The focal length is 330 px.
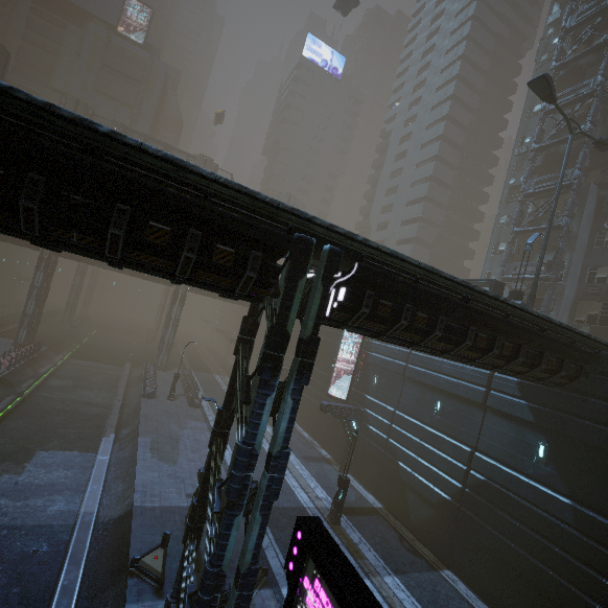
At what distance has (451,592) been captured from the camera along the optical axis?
48.1ft

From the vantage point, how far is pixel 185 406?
29.6 metres

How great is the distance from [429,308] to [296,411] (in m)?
4.85

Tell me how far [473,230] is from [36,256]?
281ft

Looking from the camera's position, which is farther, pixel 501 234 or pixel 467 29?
pixel 467 29

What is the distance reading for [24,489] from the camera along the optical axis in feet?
51.0

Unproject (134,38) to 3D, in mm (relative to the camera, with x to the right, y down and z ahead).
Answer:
(-29932, -46730, 60134)

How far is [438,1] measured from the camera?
58.0 metres

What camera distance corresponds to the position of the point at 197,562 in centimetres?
1256

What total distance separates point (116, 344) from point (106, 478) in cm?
4081

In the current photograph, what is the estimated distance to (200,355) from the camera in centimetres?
5720

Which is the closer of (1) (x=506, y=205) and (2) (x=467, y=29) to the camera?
(1) (x=506, y=205)

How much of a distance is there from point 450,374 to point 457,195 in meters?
40.9

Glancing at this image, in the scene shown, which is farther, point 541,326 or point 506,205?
point 506,205

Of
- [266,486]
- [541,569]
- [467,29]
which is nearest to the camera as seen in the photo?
[266,486]

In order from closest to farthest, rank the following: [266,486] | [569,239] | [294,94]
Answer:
[266,486], [569,239], [294,94]

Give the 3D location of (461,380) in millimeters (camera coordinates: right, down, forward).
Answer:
(8821, 4341, 18702)

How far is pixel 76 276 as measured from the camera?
172ft

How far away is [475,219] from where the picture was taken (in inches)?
2045

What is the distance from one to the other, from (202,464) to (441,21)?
71.4 meters

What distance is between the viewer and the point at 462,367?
18647mm

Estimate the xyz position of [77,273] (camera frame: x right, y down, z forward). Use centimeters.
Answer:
(-3553, -475, 5244)

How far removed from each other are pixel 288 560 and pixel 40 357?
38.3m
